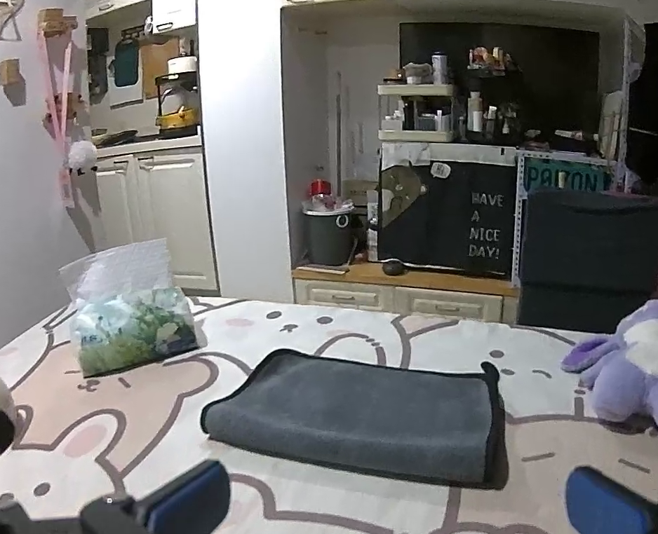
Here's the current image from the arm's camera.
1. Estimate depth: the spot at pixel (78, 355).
0.648 m
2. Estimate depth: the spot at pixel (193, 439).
0.530 m
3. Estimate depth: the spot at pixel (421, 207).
2.312 m
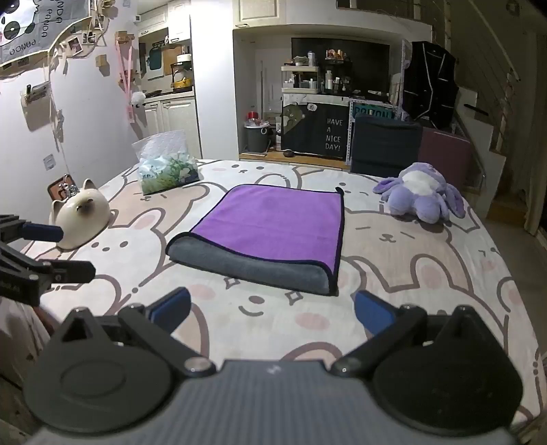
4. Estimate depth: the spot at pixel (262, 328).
0.330 m
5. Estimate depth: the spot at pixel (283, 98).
2.080 m
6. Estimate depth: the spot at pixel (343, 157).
2.210 m
